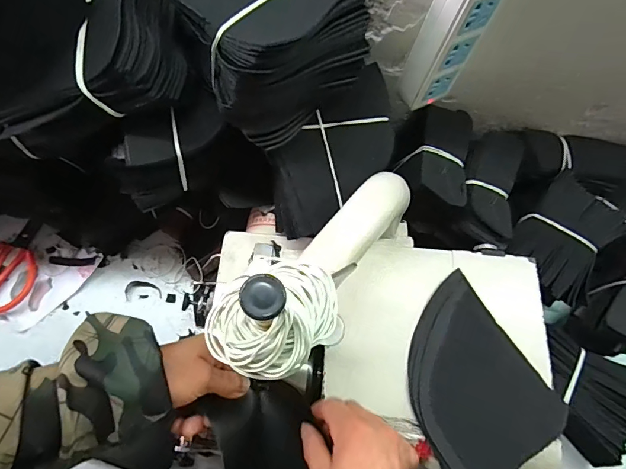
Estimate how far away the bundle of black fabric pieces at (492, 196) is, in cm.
49.2
